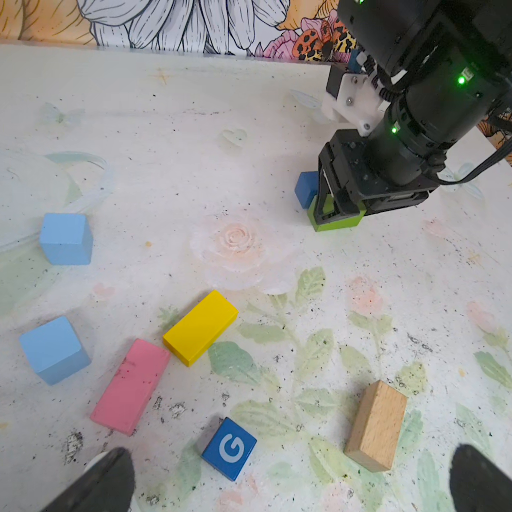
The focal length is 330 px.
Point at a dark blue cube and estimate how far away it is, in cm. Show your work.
Pixel: (230, 448)
Edges: (212, 437), (246, 459)
Apparent span = sqrt((246 - 212)^2 + (459 - 437)^2) = 40 px
Real span ≈ 2.9 cm
Distance from the camera = focal length * real span / apparent span = 330 * 2.9 / 40 = 23.9 cm
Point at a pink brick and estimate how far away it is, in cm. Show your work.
Pixel: (119, 407)
Edges: (113, 377), (150, 396)
Apparent span = sqrt((150 - 113)^2 + (396 - 377)^2) = 42 px
Real span ≈ 3.0 cm
Distance from the camera = focal length * real span / apparent span = 330 * 3.0 / 42 = 23.6 cm
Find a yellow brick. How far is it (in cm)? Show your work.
Pixel: (197, 331)
Edges: (174, 354), (227, 301)
Apparent span = sqrt((227 - 174)^2 + (354 - 301)^2) = 75 px
Real span ≈ 6.1 cm
Distance from the camera = focal length * real span / apparent span = 330 * 6.1 / 75 = 26.8 cm
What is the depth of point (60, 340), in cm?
23.0
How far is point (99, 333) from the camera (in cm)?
26.8
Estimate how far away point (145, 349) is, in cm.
25.7
